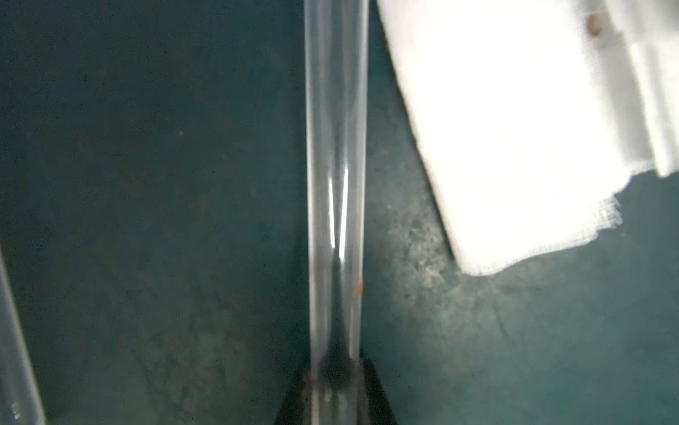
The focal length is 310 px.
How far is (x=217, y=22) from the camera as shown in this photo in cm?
7.8

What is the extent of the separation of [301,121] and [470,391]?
0.305 feet

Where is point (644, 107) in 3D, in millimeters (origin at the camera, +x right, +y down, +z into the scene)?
(81, -26, 84)

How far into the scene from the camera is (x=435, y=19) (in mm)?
78

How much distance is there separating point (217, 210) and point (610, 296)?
0.385ft

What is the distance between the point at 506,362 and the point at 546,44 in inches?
3.34

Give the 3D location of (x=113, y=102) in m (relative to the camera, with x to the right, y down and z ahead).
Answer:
(-0.060, -0.028, 0.081)

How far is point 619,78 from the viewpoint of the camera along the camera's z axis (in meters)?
0.083

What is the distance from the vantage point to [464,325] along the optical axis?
0.312 ft

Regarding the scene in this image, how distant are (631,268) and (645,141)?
3.4cm

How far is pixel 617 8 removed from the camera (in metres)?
0.080

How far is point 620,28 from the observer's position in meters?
0.080

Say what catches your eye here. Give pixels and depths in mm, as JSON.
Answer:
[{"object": "test tube", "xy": [336, 158], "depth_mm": 84}]

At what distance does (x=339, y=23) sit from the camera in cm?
7.8

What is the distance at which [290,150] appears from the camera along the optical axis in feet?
0.277
